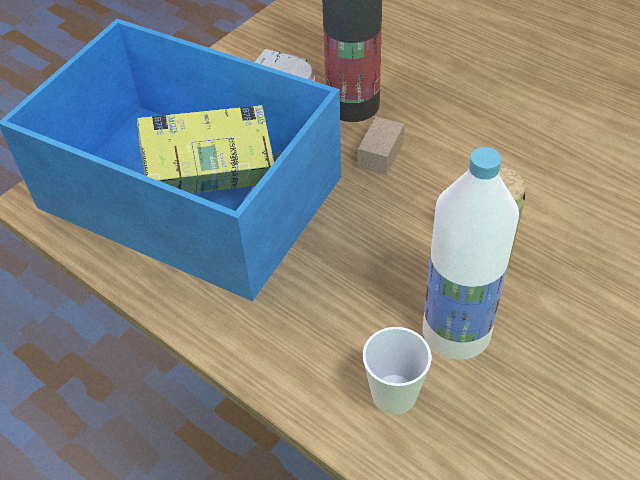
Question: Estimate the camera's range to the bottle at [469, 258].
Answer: about 853 millimetres

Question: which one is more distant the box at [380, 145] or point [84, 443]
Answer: point [84, 443]

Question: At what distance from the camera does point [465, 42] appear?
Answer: about 1420 millimetres

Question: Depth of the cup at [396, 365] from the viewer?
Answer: about 980 millimetres

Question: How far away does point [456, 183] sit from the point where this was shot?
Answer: about 836 millimetres

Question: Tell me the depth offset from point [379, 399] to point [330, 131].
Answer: about 173 millimetres

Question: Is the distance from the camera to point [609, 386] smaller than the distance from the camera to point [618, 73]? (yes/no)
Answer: yes

